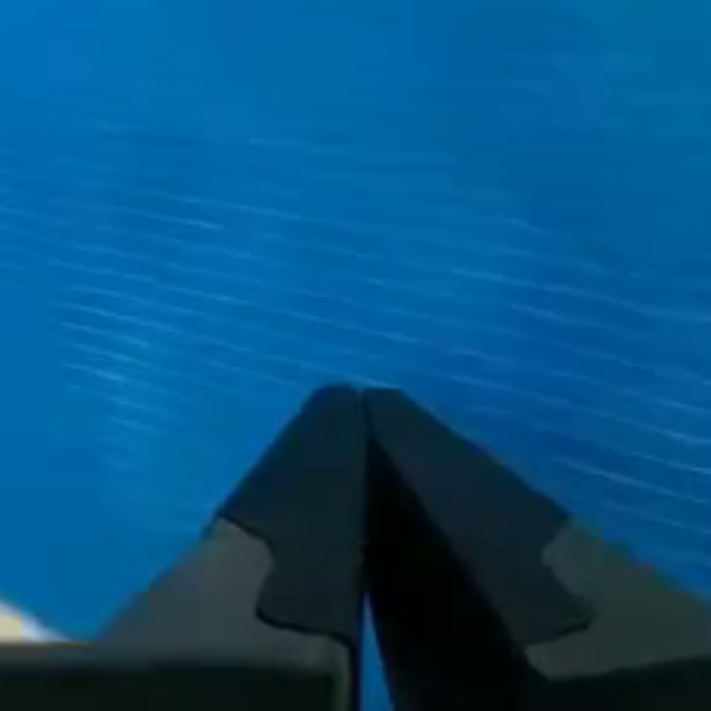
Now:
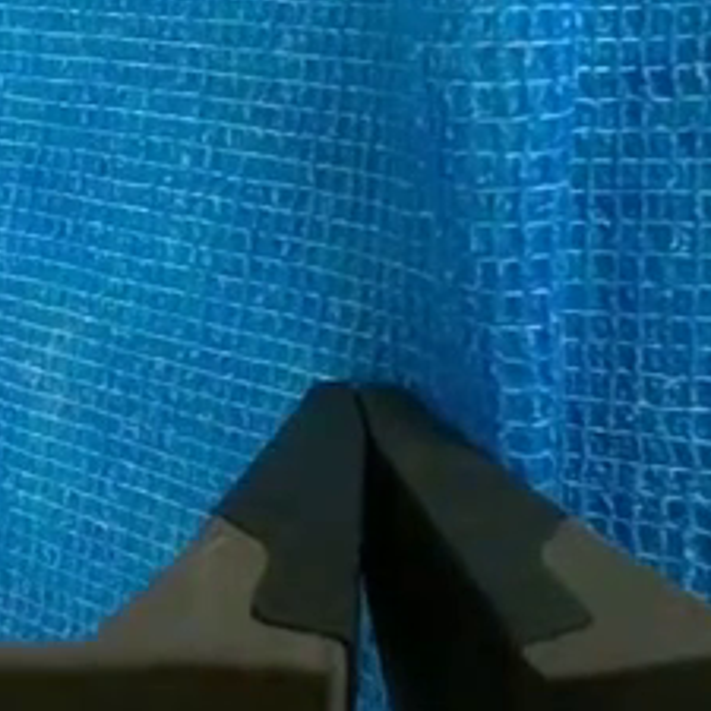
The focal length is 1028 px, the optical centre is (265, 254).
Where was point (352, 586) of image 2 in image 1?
on the gripper
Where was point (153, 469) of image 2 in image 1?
hidden
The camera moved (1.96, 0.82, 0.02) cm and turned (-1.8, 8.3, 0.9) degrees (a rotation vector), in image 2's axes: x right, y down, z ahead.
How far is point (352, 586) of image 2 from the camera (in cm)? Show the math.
Match in image 1: it moves with the camera, so can't triangulate
Depth ≈ 6.5 cm
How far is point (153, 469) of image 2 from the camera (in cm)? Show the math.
Match in image 1: hidden, so can't triangulate
Depth ≈ 11.8 cm
